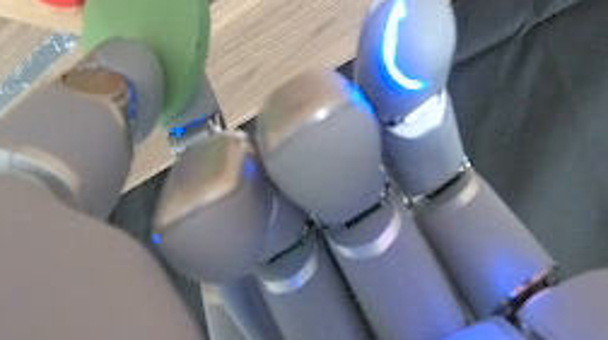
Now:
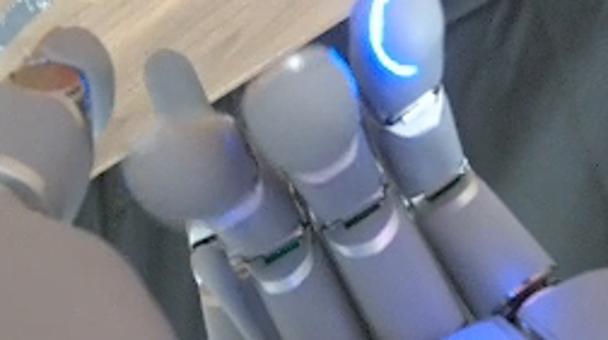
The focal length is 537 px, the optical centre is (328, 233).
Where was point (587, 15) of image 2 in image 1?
[598, 56]
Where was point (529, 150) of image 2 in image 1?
[541, 187]
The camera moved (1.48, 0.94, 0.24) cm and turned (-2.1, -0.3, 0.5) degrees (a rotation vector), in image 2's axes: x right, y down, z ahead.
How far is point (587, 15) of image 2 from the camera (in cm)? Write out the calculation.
In image 1: (598, 56)
Lens distortion: small, but non-square pixels can throw off triangulation
Estimated depth ~ 42.7 cm
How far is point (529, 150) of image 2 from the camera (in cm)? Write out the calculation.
In image 1: (541, 187)
Lens distortion: small, but non-square pixels can throw off triangulation
Estimated depth ~ 46.2 cm
